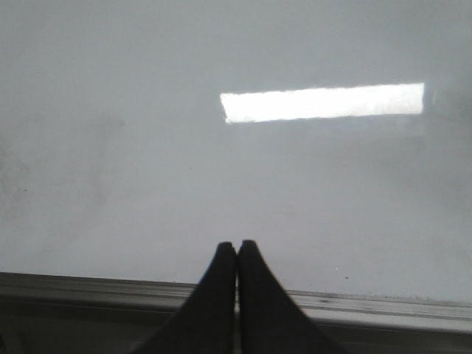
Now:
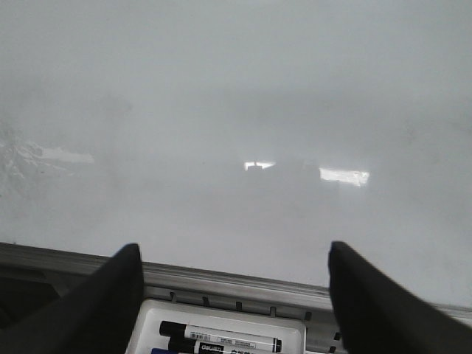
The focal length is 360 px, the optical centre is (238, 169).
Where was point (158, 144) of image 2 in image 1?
[145, 153]
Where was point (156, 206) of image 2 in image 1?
[137, 214]
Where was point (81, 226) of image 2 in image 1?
[55, 243]
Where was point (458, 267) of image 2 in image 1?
out of view
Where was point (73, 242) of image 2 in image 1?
[43, 262]
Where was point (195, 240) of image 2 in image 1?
[176, 247]
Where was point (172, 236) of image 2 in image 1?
[152, 245]
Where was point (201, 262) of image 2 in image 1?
[182, 273]
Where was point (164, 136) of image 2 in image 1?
[151, 145]
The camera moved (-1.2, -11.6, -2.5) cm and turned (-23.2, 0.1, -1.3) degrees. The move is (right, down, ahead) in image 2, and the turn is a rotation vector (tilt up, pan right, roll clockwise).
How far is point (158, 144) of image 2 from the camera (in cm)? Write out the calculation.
In image 1: (145, 153)
Lens distortion: small
Without the rotation = (145, 153) rotated by (23.2, -0.1, 1.3) degrees = (136, -7)
Parallax in y = -7 − 144 = -151 px
Pixels from centre = -7 − 169 = -176 px
Depth = (focal length × move down − pixels from centre × move ahead) / parallax = (360 × (-11.6) − (-176) × (-2.5)) / (-151) = (-4176 − 440) / (-151) = -4616 / (-151) = 30.6 cm
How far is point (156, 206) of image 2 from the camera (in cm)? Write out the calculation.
In image 1: (137, 214)
Lens distortion: small
Without the rotation = (137, 214) rotated by (23.2, -0.1, 1.3) degrees = (134, 63)
Parallax in y = 63 − 206 = -143 px
Pixels from centre = 63 − 169 = -106 px
Depth = (focal length × move down − pixels from centre × move ahead) / parallax = (360 × (-11.6) − (-106) × (-2.5)) / (-143) = (-4176 − 265) / (-143) = -4441 / (-143) = 31.1 cm
